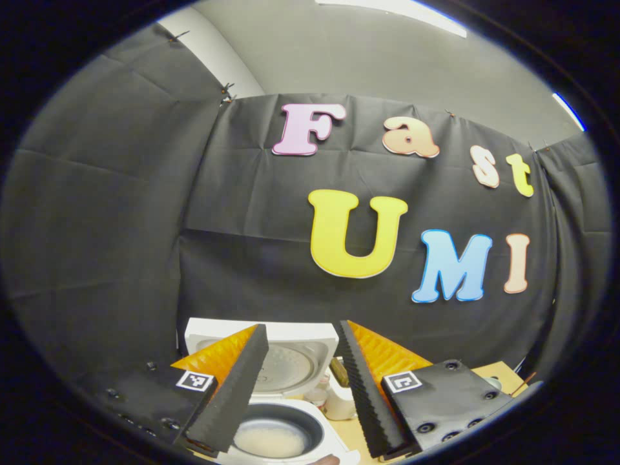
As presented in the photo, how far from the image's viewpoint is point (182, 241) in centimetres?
82.2

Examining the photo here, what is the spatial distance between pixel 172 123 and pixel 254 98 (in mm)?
605

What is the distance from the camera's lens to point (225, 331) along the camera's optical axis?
0.860 feet

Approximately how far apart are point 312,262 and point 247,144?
0.727 meters

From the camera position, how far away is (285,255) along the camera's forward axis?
78.6cm

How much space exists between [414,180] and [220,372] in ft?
3.017

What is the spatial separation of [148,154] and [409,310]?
1.266m

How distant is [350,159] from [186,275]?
0.930 metres

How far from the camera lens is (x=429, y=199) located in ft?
2.471

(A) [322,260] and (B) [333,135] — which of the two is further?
(B) [333,135]

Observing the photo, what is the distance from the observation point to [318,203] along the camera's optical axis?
0.800 metres

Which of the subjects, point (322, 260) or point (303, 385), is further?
point (322, 260)

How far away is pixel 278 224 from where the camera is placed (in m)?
0.814

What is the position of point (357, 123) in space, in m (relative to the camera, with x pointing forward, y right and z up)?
(0.864, 0.234, 0.606)

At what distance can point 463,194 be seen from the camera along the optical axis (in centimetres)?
73.0

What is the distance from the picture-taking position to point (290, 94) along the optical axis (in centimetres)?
97.9

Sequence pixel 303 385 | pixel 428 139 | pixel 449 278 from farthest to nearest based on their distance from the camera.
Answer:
1. pixel 428 139
2. pixel 449 278
3. pixel 303 385

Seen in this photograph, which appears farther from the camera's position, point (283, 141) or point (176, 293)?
point (283, 141)

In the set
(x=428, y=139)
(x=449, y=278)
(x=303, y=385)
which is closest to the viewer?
(x=303, y=385)

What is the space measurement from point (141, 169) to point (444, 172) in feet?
4.187

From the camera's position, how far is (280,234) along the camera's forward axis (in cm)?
80.4

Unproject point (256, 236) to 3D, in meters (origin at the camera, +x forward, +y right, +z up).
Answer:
(0.811, -0.217, -0.016)

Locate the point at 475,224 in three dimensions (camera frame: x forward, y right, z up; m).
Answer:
(0.701, 0.734, 0.046)
